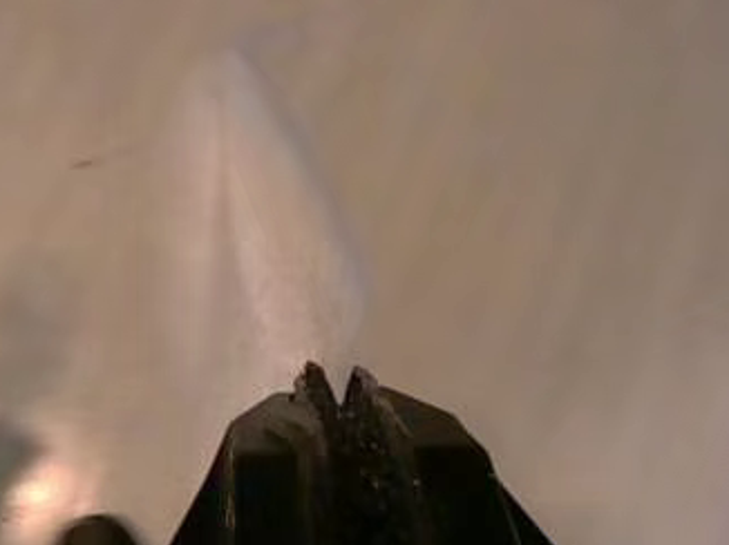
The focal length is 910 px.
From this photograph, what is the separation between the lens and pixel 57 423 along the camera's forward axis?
0.628 meters

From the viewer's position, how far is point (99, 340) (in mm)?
646

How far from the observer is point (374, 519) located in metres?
0.073

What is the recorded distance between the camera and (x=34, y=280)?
2.141 ft

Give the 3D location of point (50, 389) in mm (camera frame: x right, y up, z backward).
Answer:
(-227, -85, -634)

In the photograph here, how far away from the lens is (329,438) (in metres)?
0.085

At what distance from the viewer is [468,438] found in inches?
3.28

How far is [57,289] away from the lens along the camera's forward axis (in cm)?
65.2

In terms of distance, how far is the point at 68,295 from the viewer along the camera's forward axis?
651mm

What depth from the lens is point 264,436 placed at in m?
0.083
